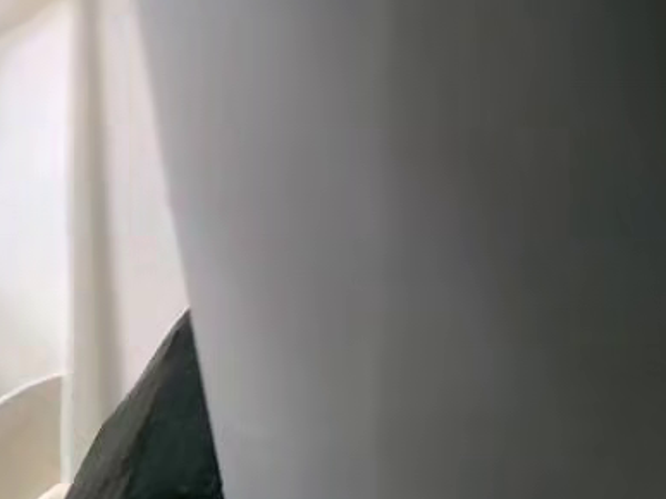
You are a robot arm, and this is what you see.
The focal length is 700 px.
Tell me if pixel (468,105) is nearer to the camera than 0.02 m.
No.
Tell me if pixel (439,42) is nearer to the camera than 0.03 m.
No.
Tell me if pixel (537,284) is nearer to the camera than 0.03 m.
No.
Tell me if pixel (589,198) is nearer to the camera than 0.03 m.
No.
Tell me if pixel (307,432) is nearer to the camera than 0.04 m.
No.
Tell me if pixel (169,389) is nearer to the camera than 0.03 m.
No.
